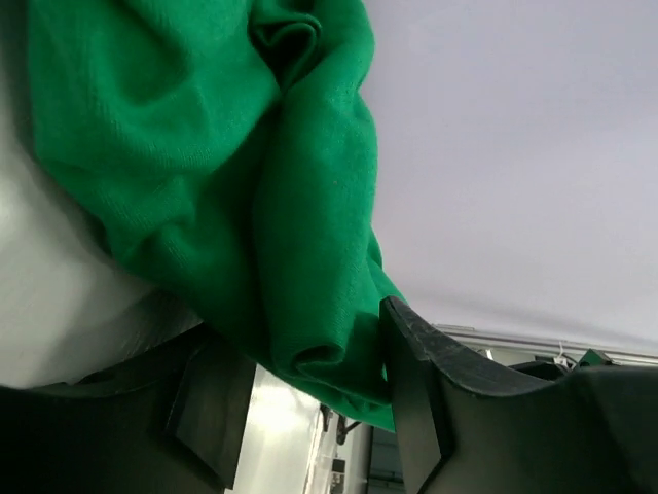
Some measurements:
Query: Does the camera see point (x=254, y=203) from a shorter distance than point (x=150, y=226)? (yes/no)
Result: No
Query: For my depth test, please say which of point (x=158, y=197) and point (x=360, y=176) is the farther object. Tell me briefly.
Result: Point (x=360, y=176), by depth.
Query: checking depth order, point (x=374, y=419) or point (x=388, y=211) nearer the camera? Tell me briefly.
Result: Point (x=374, y=419), it seems.
Query: 0.2 meters — is point (x=271, y=259) closer than that to the camera? (yes/no)
Result: Yes
Query: Find the real distance, not the image one, between point (x=150, y=226) and point (x=254, y=203). Tell me briefly.
Result: approx 0.030 meters
Query: Taking depth into account, what's the distance between point (x=158, y=197) and point (x=374, y=419)? Tell me briefly.
Result: Around 0.113 meters, point to point.
